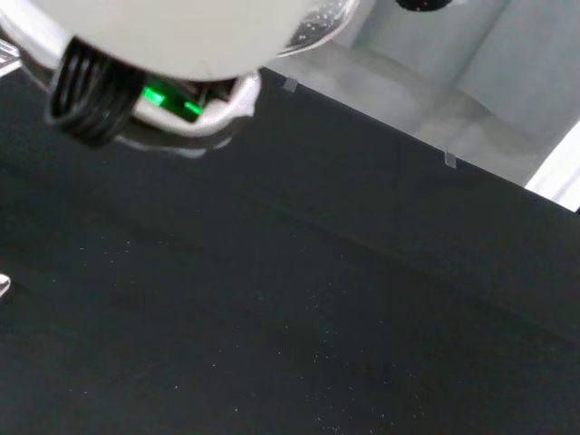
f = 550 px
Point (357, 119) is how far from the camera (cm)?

around 80.9 centimetres

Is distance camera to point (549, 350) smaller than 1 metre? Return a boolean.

true

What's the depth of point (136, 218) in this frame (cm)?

around 48.7 centimetres

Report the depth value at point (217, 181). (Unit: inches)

around 22.4 inches

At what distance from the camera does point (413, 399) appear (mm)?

around 454 millimetres

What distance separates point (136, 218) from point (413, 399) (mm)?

around 280 millimetres

